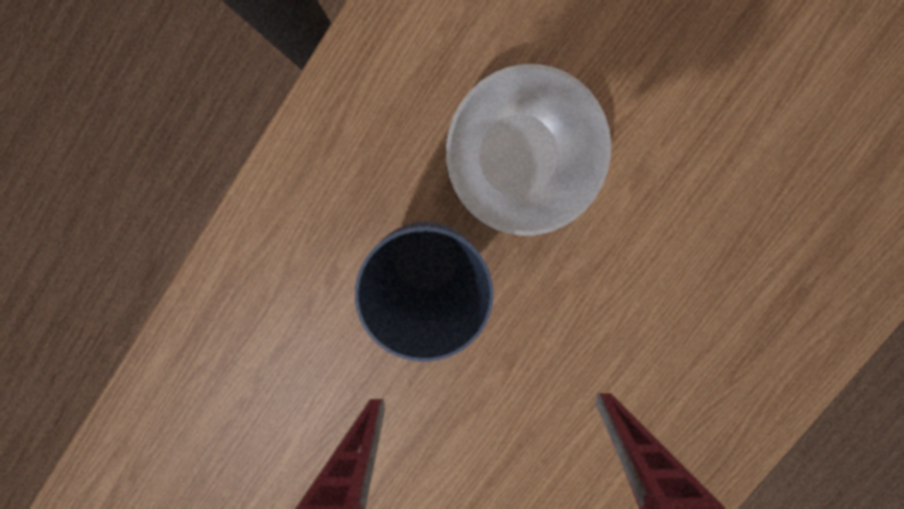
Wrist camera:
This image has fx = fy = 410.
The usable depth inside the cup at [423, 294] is 112 mm.
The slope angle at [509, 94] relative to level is 51 degrees.
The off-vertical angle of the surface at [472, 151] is 52 degrees.
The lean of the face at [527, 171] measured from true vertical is 90 degrees.
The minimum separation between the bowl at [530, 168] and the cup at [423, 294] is 18 mm.
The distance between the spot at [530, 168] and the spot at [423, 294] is 134 mm.
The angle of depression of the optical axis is 80 degrees.
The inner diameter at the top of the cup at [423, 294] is 74 mm.
